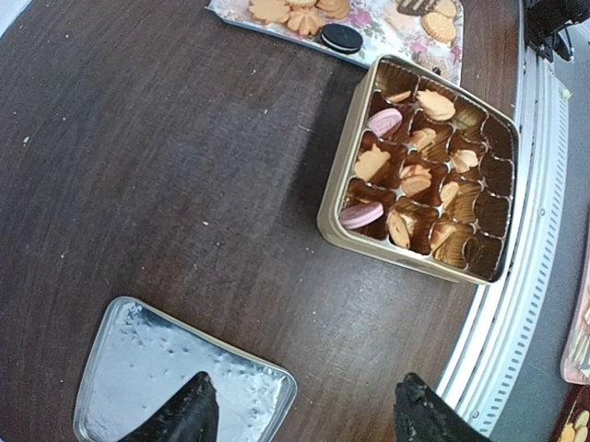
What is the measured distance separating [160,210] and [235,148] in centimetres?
8.9

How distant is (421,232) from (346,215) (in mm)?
72

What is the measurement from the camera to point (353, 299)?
0.929ft

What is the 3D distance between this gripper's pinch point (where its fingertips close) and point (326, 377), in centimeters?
20.1

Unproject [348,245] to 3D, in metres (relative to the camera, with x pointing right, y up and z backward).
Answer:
(0.038, -0.013, -0.261)

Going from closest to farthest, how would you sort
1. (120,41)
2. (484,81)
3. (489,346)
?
(120,41), (489,346), (484,81)

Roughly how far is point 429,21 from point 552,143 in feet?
0.845

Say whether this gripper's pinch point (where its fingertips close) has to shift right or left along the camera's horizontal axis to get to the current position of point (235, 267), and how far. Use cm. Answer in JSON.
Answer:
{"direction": "left", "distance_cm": 6.0}

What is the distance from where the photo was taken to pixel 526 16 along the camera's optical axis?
0.378 meters

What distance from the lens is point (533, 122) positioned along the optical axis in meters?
0.350

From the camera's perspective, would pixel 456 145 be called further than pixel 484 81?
No

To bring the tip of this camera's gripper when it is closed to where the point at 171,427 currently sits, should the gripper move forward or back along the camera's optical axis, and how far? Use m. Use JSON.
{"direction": "back", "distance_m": 0.034}

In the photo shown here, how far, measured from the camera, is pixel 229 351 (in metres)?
0.257

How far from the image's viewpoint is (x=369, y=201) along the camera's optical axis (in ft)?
0.838

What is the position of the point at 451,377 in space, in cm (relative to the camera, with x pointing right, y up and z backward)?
(16.7, -16.5, -29.5)

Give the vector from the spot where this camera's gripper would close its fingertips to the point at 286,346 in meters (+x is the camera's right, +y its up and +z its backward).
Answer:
(-0.016, -0.053, -0.176)

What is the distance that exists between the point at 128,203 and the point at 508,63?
537 mm

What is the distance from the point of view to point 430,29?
318 millimetres

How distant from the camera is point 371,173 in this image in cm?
25.5

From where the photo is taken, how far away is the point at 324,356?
274 mm

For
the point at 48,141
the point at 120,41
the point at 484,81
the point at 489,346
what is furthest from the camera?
the point at 484,81

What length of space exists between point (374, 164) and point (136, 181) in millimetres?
215

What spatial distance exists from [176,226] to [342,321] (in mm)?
175

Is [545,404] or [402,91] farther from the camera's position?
[545,404]

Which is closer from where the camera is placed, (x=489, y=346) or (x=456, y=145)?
(x=456, y=145)

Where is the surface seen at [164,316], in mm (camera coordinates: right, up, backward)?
(-121, -75, -247)

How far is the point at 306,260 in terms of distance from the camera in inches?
10.97
